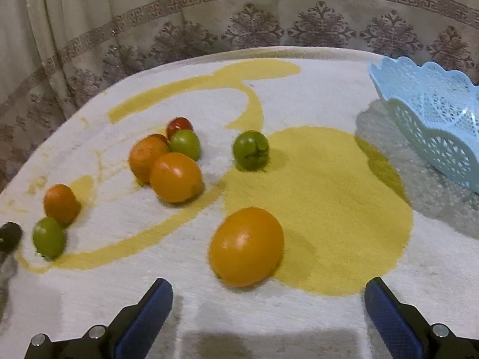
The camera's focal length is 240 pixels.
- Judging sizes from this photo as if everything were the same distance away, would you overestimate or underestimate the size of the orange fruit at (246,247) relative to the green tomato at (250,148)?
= overestimate
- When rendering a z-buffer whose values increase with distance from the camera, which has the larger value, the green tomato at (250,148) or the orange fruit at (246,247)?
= the green tomato
